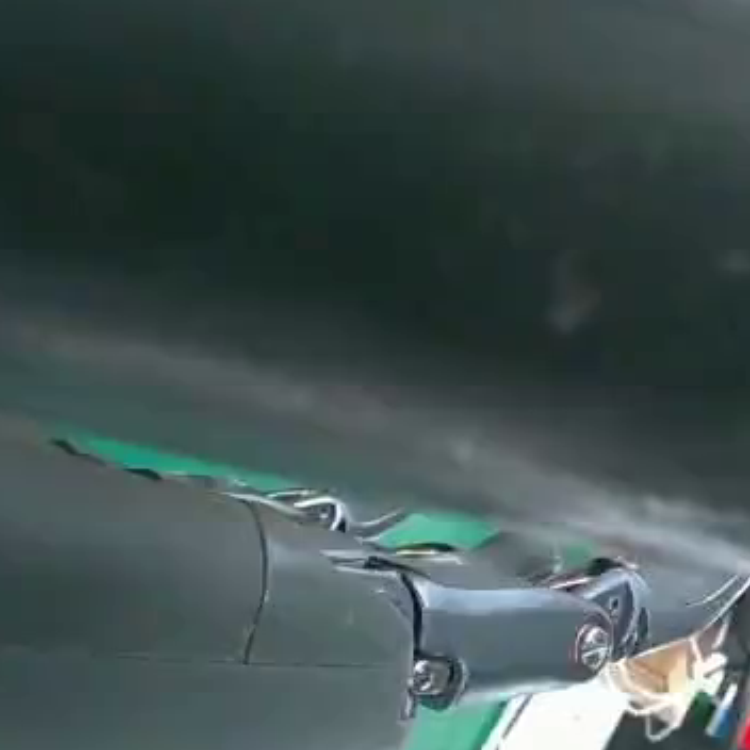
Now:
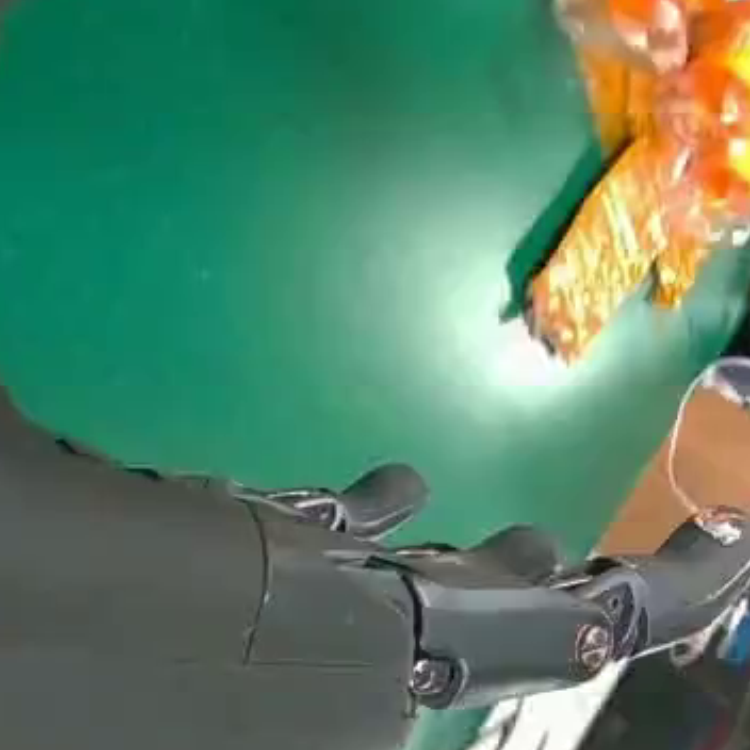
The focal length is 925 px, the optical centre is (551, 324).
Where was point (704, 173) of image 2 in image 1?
hidden
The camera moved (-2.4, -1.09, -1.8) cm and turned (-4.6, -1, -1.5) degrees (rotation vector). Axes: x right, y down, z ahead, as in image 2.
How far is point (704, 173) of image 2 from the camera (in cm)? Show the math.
Same point in image 1: hidden, so can't triangulate
Depth by eye ~ 55.1 cm
